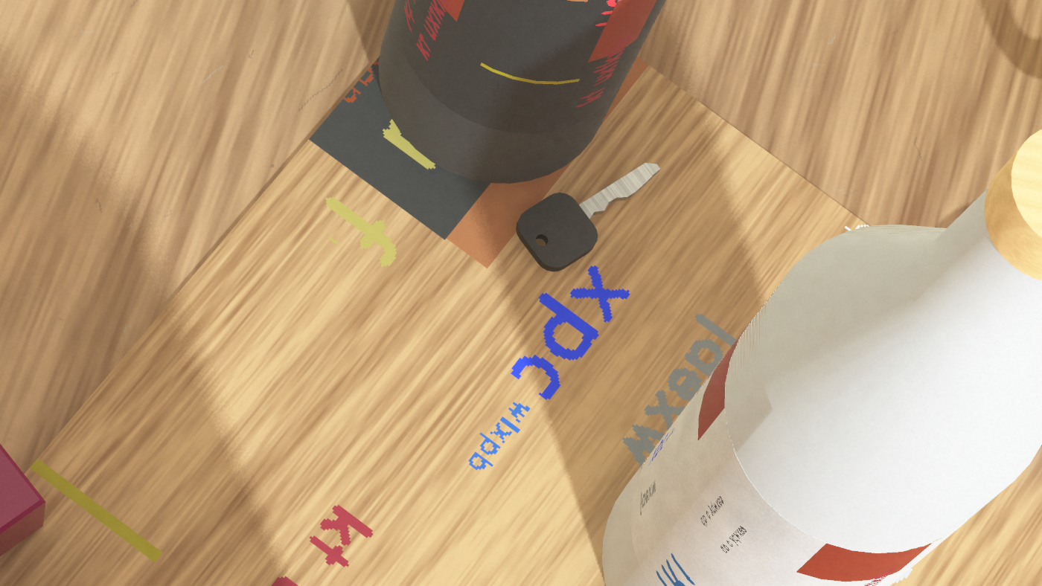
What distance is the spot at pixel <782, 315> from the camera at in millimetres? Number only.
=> 694
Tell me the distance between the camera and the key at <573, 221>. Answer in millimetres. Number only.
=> 901
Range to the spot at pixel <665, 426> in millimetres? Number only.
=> 886
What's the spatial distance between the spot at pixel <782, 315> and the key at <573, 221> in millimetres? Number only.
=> 214
